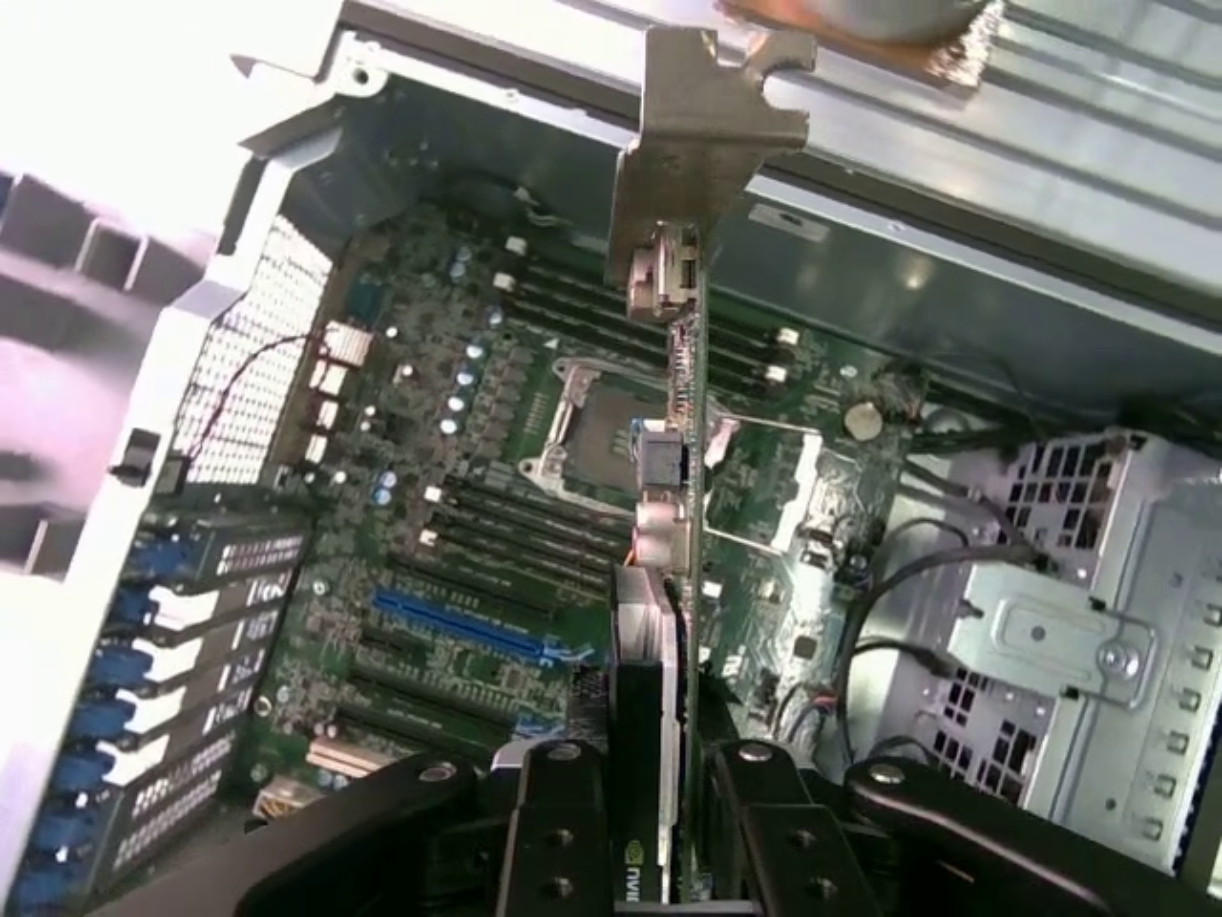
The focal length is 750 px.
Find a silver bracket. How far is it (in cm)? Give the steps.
Position in the image: (1028, 631)
Edges: (966, 611), (1149, 667)
Apparent span = sqrt((1149 - 966)^2 + (667 - 611)^2) = 191 px
Real span ≈ 8.4 cm
Distance from the camera = focal length * real span / apparent span = 750 * 8.4 / 191 = 33.0 cm
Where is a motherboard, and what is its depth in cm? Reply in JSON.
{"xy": [472, 482], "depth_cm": 38.9}
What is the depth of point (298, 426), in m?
0.375
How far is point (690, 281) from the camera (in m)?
0.139
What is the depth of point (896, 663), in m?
0.410
